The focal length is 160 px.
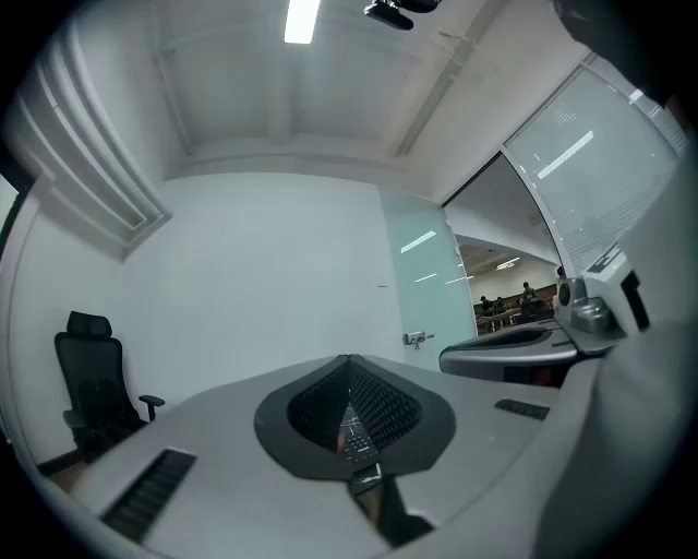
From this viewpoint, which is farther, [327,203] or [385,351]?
[327,203]

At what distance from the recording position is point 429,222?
1.673 meters

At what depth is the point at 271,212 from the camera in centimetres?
126.9

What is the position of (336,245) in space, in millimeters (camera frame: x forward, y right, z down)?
(1321, -84, -256)

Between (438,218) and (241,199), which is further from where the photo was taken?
(438,218)

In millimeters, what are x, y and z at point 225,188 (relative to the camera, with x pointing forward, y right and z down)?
(1237, -1145, -832)

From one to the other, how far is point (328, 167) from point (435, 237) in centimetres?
154.8

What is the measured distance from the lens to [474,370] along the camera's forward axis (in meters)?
0.088

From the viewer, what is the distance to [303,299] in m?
1.125

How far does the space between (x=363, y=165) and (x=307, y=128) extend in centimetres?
94.4

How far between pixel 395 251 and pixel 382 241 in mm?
148

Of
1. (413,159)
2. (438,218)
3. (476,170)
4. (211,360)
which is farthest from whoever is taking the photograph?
(413,159)

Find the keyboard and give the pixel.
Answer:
(354, 438)

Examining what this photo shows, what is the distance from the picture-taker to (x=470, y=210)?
2.279 metres

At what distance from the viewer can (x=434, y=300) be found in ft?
4.483

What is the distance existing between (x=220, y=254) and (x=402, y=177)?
2.520 m

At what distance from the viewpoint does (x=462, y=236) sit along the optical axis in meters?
2.089

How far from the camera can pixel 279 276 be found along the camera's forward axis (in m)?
1.130
